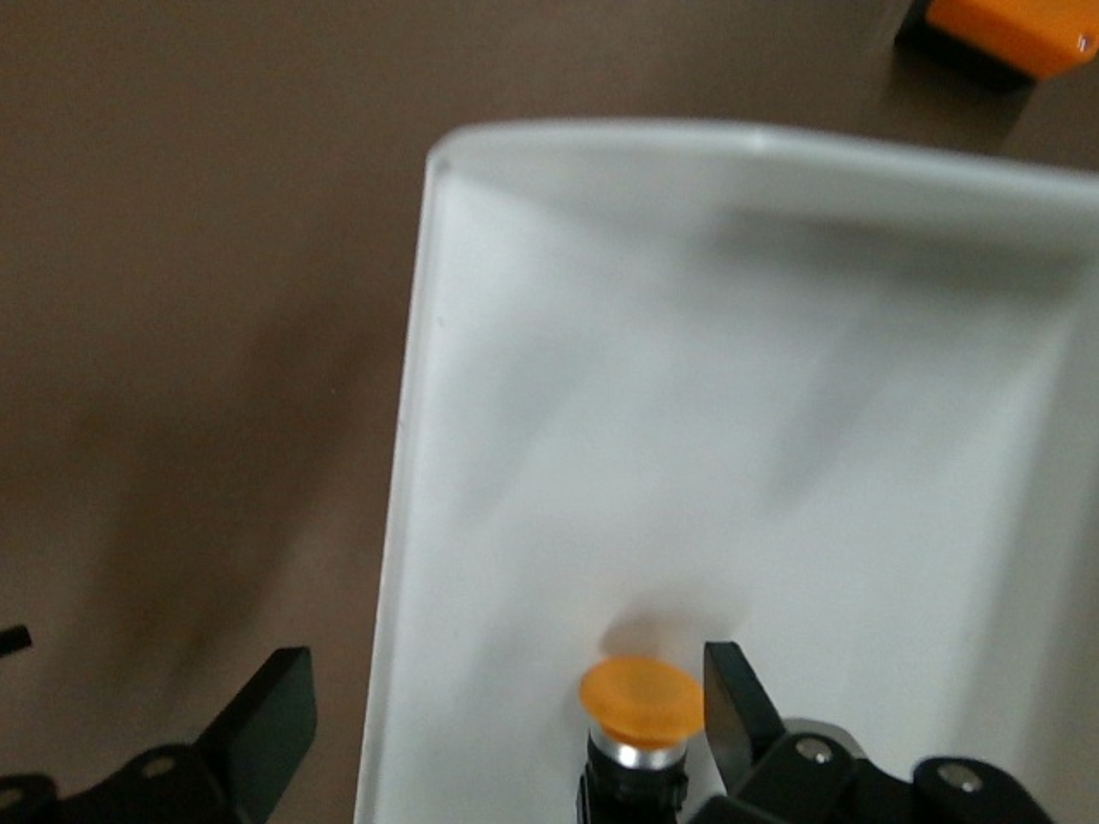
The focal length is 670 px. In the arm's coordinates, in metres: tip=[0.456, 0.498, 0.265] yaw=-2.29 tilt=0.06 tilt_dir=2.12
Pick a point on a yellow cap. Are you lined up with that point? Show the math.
Yellow cap: at (646, 702)
Where the gripper would land: (521, 568)
Offset right in the picture ≈ 0.039 m
Offset up in the picture ≈ -0.037 m
Picture right, in the arm's axes = (cos(yaw), sin(yaw)) = (cos(-2.29), sin(-2.29)) = (-0.659, -0.752)
Picture up, in the arm's axes = (-sin(yaw), cos(yaw)) = (0.752, -0.659)
Move = offset right × picture right + offset up × picture up = 0.039 × (-0.659, -0.752) + (-0.037) × (0.752, -0.659) = (-0.054, -0.005) m
Goal = tip + move = (0.456, 0.498) + (-0.054, -0.005) = (0.402, 0.493) m
Length of the move = √((-0.054)² + (-0.005)²) = 0.054 m
Lined up (within 0.02 m)? 0.054 ≥ 0.02, so no
